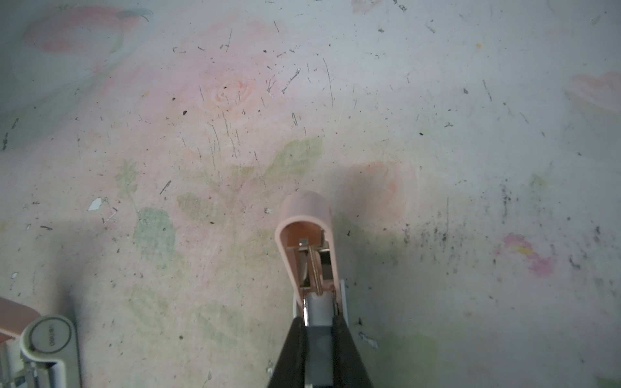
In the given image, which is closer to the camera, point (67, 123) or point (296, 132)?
point (296, 132)

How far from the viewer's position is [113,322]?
0.147 metres

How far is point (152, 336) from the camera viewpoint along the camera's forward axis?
0.141 m

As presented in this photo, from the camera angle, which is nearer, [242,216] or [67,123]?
[242,216]

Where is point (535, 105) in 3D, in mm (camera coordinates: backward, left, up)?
(-156, -157, 66)

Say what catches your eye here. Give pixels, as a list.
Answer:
- pink-and-white stapler (307, 235)

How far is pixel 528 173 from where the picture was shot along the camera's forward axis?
14.2cm

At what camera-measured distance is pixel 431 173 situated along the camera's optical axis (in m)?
0.150

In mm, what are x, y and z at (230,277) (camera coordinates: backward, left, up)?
(-146, 57, -46)

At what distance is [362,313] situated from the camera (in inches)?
5.07

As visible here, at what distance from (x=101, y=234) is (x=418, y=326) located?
23.2cm

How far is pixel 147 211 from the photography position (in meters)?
0.170

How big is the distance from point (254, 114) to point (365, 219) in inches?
4.90

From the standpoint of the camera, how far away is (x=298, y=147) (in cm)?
17.0

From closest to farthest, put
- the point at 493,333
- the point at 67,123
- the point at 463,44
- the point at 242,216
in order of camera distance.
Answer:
the point at 493,333, the point at 242,216, the point at 463,44, the point at 67,123

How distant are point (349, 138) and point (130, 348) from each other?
199mm

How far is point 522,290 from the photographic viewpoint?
122 mm

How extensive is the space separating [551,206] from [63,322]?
1.055 feet
